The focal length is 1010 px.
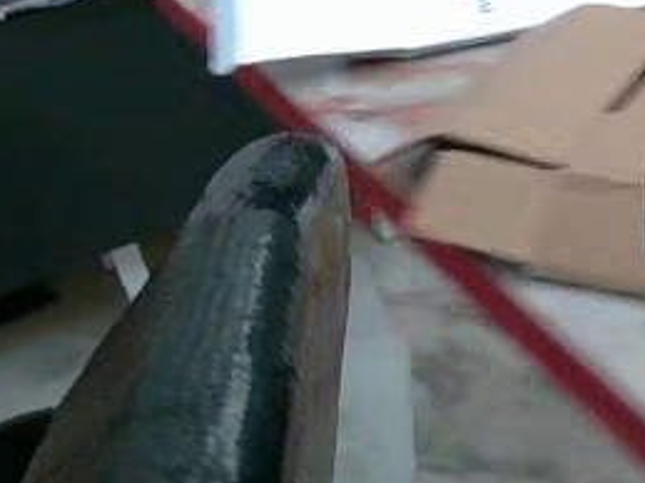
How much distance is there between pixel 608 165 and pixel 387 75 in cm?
11.8

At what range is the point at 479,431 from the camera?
114.8 cm

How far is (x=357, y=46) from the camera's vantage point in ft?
1.15

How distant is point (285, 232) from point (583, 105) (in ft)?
0.69

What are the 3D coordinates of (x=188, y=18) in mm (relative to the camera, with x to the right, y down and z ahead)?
(-61, -102, 465)

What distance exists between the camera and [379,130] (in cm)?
30.4

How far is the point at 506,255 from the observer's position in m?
0.23

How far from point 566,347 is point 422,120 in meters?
0.11

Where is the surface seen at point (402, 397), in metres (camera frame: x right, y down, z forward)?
(0.096, 0.188, 1.223)

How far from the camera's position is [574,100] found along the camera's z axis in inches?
10.71

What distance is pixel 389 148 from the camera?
0.29 meters

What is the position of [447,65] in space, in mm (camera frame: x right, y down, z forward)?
(42, -59, 336)

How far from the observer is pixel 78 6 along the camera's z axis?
110.6 centimetres

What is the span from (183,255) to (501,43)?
28.8 cm

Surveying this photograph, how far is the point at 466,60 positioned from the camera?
1.102 feet

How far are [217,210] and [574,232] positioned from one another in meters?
0.16

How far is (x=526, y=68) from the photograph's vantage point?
298mm
